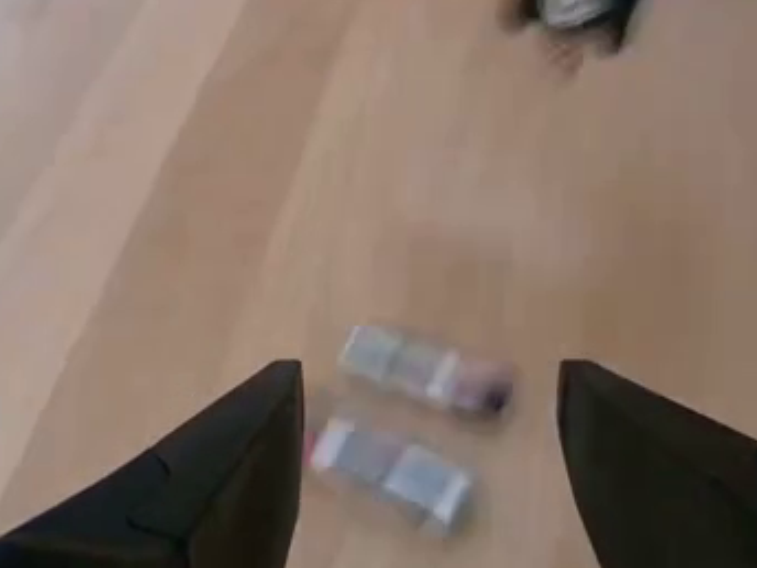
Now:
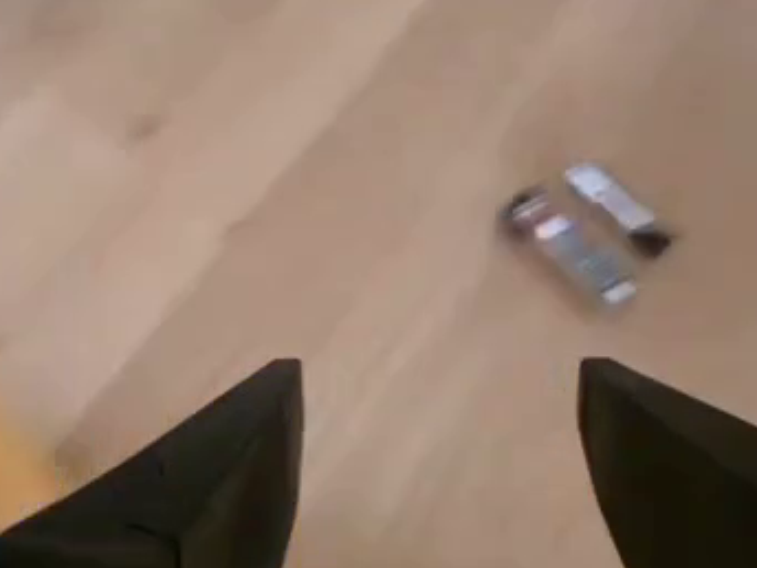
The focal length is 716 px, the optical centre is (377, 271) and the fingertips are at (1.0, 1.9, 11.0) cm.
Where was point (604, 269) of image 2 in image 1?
[423, 476]
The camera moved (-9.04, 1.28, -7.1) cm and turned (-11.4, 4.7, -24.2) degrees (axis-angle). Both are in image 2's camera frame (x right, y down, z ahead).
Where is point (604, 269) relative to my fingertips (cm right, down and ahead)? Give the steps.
In image 1: (423, 476)
Lens distortion: small
Corrected for the turn = (423, 476) rotated by (11.4, -4.7, 24.2) degrees = (309, 321)
Shift in x = 309 − 604 = -295 px
Pixels from centre = 309 − 377 = -68 px
Depth = (focal length × move right − pixels from centre × move ahead) / shift = (716 × (-9.04) − (-68) × (-7.1)) / (-295) = (-6472.64 − 482.8) / (-295) = -6955.44 / (-295) = 23.6 cm
Right of the camera = (x − centre x) × depth / focal length = (604 − 377) × 23.6 / 716 = 7.5 cm
Down from the camera = (y − centre y) × depth / focal length = (269 − 271) × 23.6 / 716 = -0.1 cm
From the fingertips = (right, down, depth) − fingertips = (7.5, -0.1, 23.6) − (1.0, 1.9, 11.0) = (6.5, -2.0, 12.6) cm
Is that point where the fingertips would close? no
